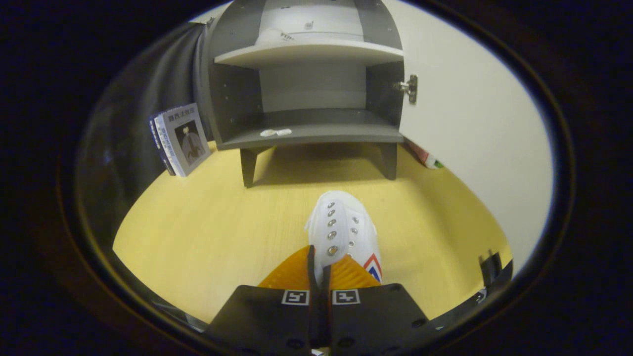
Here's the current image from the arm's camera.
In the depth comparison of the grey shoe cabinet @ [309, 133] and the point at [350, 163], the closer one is the grey shoe cabinet @ [309, 133].
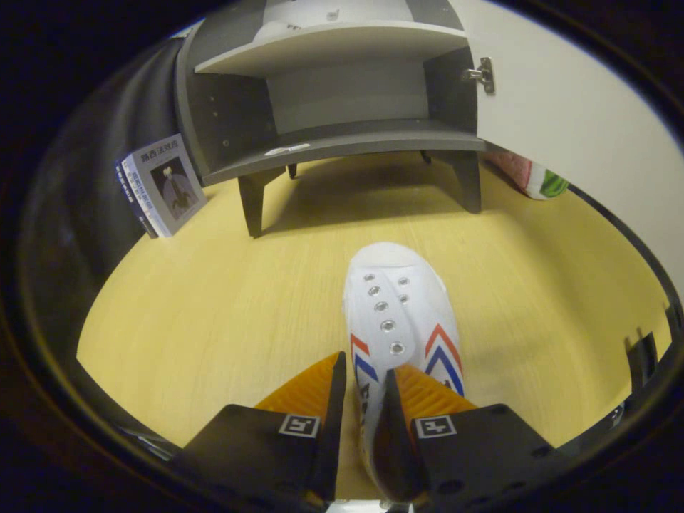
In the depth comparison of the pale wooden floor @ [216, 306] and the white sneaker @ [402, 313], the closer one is the white sneaker.
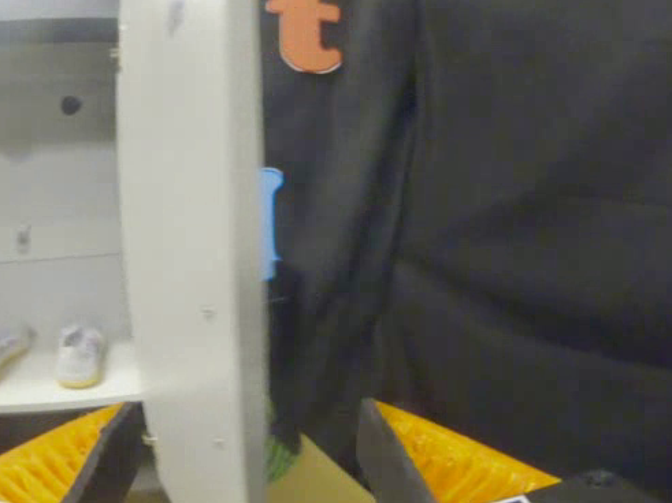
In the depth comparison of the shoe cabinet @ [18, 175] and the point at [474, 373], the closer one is the shoe cabinet @ [18, 175].
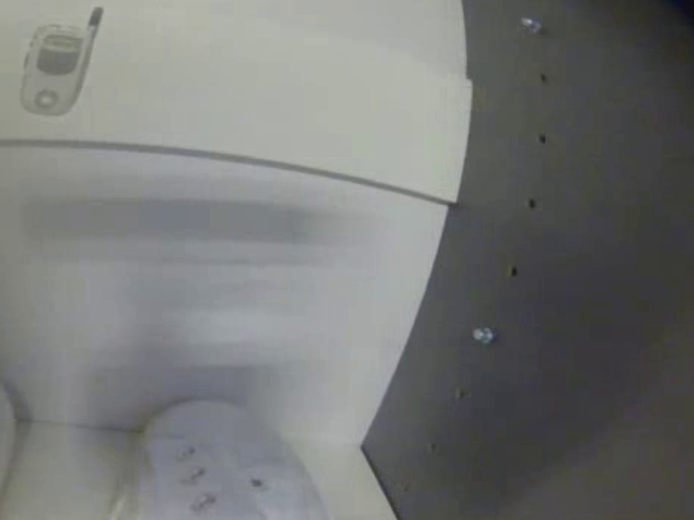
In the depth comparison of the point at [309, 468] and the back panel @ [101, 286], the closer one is the back panel @ [101, 286].
